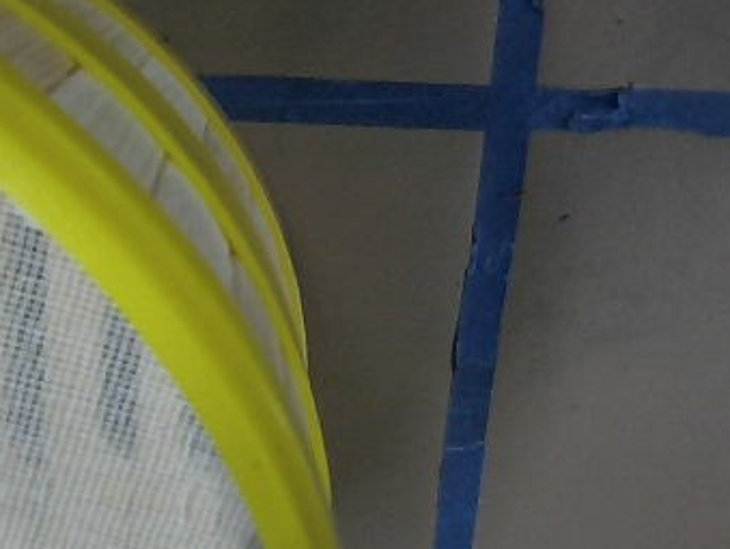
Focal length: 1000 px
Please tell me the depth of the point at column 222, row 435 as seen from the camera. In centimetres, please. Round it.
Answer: ~11 centimetres.
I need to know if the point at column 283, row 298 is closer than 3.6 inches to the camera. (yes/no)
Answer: No.
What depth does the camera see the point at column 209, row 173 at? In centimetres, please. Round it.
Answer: ~16 centimetres.
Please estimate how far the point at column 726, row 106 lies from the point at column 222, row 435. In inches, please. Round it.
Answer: ~6 inches.
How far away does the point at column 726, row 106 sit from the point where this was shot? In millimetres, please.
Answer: ~229 millimetres.
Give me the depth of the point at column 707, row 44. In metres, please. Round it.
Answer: ~0.22 metres.
